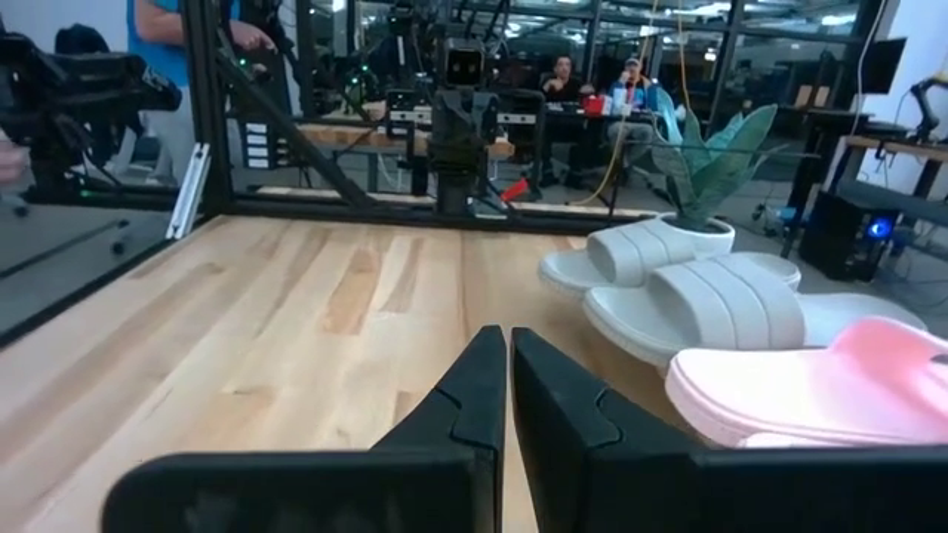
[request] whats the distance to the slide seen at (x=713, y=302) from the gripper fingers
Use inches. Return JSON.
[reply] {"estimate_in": 11}
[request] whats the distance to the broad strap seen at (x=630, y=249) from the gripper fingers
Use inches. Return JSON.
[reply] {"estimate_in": 14}
